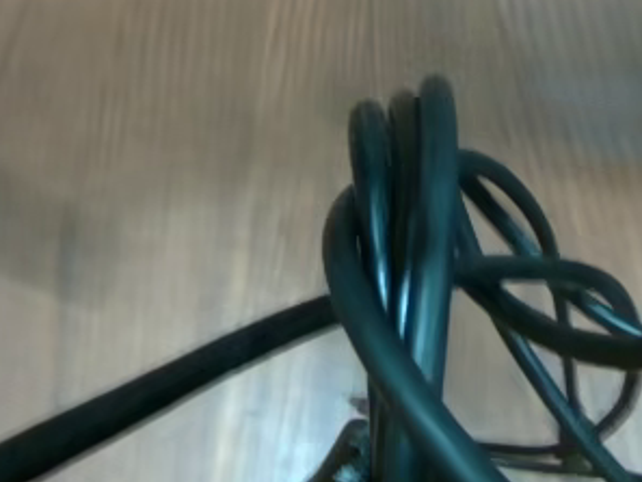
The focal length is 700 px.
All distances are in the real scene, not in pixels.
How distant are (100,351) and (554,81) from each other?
326 millimetres

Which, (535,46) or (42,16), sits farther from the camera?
(42,16)

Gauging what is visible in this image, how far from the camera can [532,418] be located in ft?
1.186

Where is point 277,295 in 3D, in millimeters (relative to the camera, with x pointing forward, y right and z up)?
(422, -24, -31)

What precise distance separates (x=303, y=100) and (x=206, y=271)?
0.433ft

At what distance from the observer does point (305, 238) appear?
1.421 feet

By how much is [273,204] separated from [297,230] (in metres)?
0.025

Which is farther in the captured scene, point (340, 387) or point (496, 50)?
point (496, 50)

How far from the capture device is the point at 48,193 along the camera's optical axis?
490mm

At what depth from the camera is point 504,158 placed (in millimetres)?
426

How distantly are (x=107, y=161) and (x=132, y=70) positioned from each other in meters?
0.076

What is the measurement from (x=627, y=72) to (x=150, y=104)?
0.324 meters

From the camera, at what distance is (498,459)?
35.8 cm

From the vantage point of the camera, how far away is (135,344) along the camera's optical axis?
0.430m

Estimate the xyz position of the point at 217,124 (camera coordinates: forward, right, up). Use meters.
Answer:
(0.484, -0.068, 0.079)

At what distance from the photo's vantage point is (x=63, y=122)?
513mm

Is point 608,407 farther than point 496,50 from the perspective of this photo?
No

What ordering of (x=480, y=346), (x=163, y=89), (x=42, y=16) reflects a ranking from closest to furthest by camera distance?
(x=480, y=346)
(x=163, y=89)
(x=42, y=16)

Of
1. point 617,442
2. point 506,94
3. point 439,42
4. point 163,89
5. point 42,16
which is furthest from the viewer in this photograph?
point 42,16

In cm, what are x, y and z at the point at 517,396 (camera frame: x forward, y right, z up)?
(36.7, 10.5, -8.3)

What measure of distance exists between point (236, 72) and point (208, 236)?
12.6 centimetres

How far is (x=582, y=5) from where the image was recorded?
460mm

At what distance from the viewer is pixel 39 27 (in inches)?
21.93
